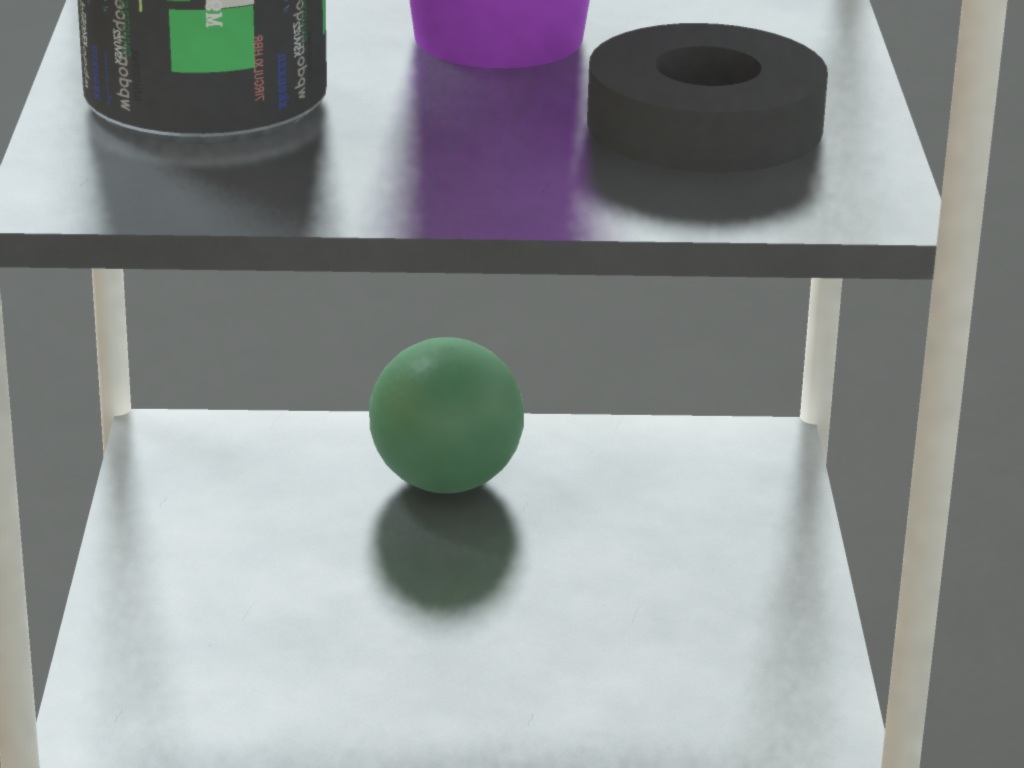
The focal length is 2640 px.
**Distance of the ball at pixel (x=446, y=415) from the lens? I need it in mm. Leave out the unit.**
935

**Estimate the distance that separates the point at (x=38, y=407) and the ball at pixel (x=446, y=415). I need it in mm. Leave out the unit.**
540

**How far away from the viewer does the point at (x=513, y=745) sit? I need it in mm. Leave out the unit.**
835

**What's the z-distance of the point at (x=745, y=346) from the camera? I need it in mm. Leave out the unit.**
1500

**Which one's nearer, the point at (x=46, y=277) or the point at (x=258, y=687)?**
point at (x=258, y=687)

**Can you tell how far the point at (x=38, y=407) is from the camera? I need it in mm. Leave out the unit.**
1423

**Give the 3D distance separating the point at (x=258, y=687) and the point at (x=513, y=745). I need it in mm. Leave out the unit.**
88

